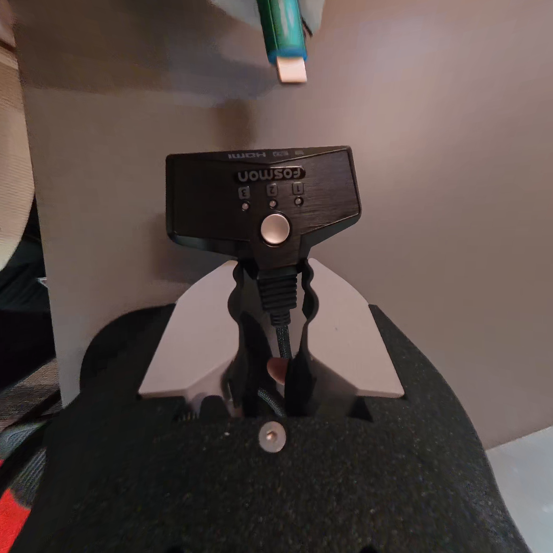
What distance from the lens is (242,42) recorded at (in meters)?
0.144

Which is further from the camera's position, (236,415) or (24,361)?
(24,361)

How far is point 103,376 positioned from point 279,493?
0.056 metres

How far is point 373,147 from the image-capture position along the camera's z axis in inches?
6.45

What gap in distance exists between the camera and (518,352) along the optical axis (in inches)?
8.11

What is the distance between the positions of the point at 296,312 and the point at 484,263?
0.159m

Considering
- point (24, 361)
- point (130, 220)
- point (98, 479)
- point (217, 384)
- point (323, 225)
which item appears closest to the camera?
point (98, 479)

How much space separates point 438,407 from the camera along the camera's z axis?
2.35 inches

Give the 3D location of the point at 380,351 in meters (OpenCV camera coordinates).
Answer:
(0.033, 0.024, 0.075)

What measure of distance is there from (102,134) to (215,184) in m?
0.095

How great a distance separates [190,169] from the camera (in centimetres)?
10.8

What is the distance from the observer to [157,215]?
15.3cm

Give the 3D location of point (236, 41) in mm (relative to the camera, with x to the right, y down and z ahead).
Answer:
(-25, -145, 144)

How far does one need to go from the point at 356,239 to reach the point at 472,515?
15.2 centimetres

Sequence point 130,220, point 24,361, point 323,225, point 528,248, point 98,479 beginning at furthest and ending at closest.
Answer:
1. point 24,361
2. point 528,248
3. point 130,220
4. point 323,225
5. point 98,479

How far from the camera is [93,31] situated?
13.4 cm

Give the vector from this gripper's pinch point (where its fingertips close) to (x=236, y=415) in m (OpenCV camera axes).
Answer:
(-0.025, 0.103, 0.014)

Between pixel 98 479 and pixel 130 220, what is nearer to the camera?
pixel 98 479

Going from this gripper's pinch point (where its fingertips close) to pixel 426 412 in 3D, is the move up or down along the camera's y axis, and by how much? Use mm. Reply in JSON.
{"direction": "down", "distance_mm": 43}

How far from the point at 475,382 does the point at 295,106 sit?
268 mm

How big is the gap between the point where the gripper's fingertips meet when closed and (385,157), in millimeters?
113

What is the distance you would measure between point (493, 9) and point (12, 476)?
1.430ft

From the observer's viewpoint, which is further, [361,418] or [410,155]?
[410,155]

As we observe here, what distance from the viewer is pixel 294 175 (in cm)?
11.4

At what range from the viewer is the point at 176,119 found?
0.479ft

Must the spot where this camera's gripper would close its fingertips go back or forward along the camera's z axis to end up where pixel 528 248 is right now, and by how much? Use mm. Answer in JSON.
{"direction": "forward", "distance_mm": 47}

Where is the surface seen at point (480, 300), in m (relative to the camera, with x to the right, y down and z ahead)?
(0.170, 0.020, 0.193)
